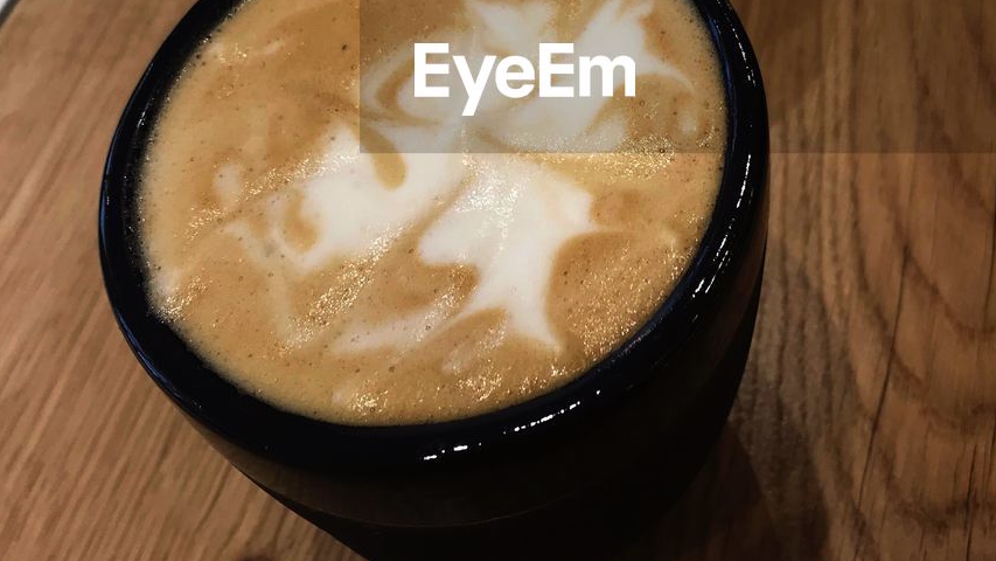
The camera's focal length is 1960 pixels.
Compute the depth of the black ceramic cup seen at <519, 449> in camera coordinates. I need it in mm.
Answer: 234 mm.
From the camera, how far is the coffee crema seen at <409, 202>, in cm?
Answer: 26.5 cm.
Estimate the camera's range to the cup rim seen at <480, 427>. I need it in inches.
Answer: 9.2 in.
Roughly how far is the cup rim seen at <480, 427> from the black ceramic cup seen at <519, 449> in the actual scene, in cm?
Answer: 0.5 cm.
